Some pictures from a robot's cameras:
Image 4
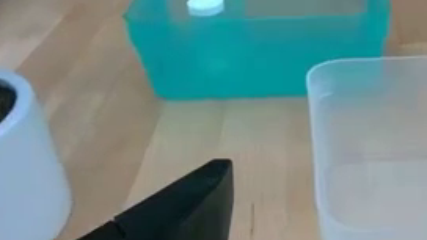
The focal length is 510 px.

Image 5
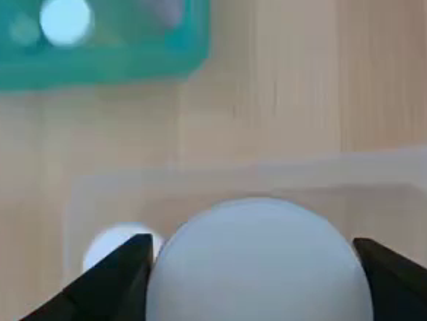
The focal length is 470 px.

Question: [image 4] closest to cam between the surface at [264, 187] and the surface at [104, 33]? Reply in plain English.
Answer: Pretty sure it's the surface at [264, 187].

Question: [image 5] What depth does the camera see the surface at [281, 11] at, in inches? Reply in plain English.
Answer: Depth: 11.5 inches.

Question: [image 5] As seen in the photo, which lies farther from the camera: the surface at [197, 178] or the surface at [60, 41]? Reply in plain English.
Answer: Farther: the surface at [197, 178]

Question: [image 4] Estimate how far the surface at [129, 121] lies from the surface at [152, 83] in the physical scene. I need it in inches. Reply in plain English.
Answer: That's roughly 1.3 inches.

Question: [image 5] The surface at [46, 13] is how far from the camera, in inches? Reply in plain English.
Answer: Looks like 9.9 inches.

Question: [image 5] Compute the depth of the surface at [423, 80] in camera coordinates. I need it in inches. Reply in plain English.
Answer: 10.5 inches.

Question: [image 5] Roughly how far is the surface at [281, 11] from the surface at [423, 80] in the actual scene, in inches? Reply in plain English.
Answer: Just about 3.7 inches.

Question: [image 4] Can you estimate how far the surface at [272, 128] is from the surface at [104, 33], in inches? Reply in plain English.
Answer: Around 9.5 inches.

